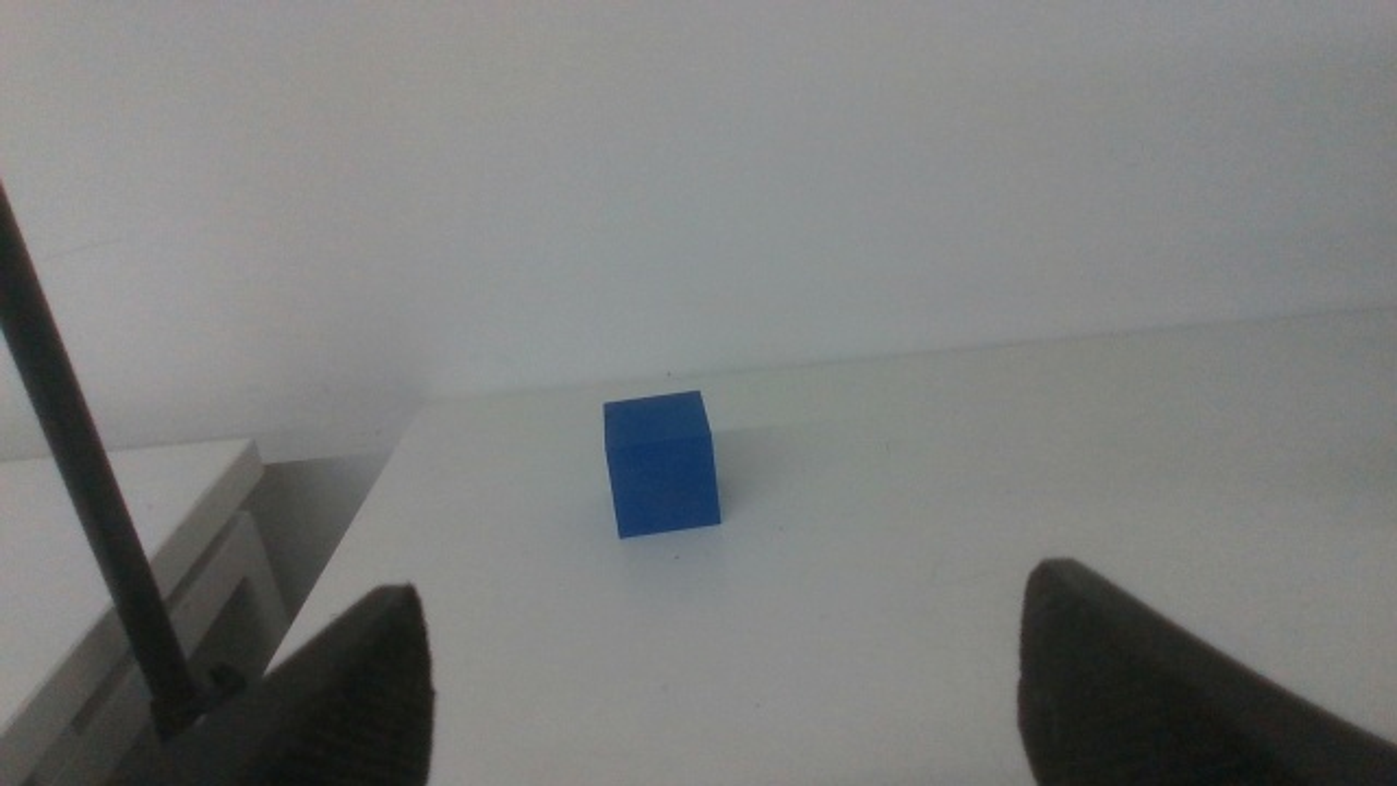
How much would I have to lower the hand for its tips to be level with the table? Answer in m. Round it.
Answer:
approx. 0.18m
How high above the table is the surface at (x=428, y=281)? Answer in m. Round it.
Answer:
approx. 0.09m
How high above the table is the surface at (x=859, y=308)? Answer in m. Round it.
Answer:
approx. 0.04m
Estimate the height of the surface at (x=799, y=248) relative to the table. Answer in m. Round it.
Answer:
approx. 0.08m
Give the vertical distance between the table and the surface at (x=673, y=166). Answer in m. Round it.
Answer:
approx. 0.14m
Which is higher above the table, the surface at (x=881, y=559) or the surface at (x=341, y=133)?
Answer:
the surface at (x=341, y=133)
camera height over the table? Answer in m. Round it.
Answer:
approx. 0.26m
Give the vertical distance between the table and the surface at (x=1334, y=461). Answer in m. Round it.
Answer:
approx. 0.00m
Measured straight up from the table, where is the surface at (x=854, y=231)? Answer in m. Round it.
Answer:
approx. 0.09m
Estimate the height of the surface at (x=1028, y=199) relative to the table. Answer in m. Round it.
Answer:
approx. 0.10m
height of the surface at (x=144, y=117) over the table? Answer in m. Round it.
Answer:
approx. 0.21m
